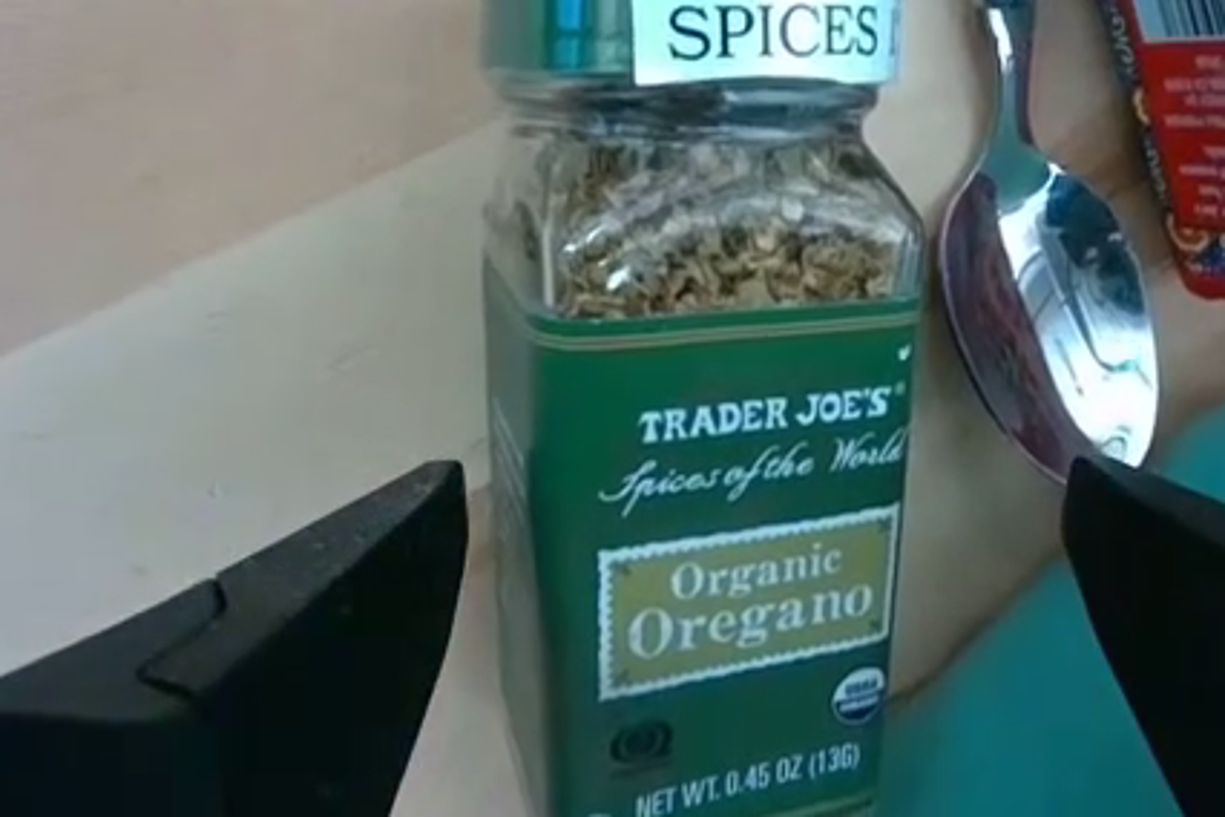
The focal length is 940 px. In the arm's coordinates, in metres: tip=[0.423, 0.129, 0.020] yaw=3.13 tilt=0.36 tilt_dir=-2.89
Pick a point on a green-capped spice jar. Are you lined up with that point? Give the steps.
Green-capped spice jar: at (705, 234)
Where the gripper would land: (769, 496)
Offset right in the picture ≈ -0.014 m
Offset up in the picture ≈ 0.034 m
Picture right, in the arm's axes = (cos(yaw), sin(yaw)) = (cos(3.13), sin(3.13)) = (-1.000, 0.012)
Picture up, in the arm's axes = (-sin(yaw), cos(yaw)) = (-0.012, -1.000)
Move = offset right · picture right + offset up · picture up = -0.014 · (-1.000, 0.012) + 0.034 · (-0.012, -1.000) = (0.014, -0.034) m
Goal = tip + move = (0.423, 0.129) + (0.014, -0.034) = (0.437, 0.095) m
Distance to move = √(0.014² + (-0.034)²) = 0.037 m
Lined up (within 0.02 m)? 0.037 ≥ 0.02, so no
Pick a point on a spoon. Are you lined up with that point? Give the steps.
Spoon: at (1051, 320)
Where the gripper would land: (769, 496)
Offset right in the picture ≈ 0.050 m
Offset up in the picture ≈ 0.014 m
Picture right, in the arm's axes = (cos(yaw), sin(yaw)) = (cos(3.13), sin(3.13)) = (-1.000, 0.012)
Picture up, in the arm's axes = (-sin(yaw), cos(yaw)) = (-0.012, -1.000)
Move = offset right · picture right + offset up · picture up = 0.050 · (-1.000, 0.012) + 0.014 · (-0.012, -1.000) = (-0.050, -0.013) m
Goal = tip + move = (0.423, 0.129) + (-0.050, -0.013) = (0.373, 0.116) m
Distance to move = √((-0.050)² + (-0.013)²) = 0.052 m
Lined up (within 0.02 m)? 0.052 ≥ 0.02, so no
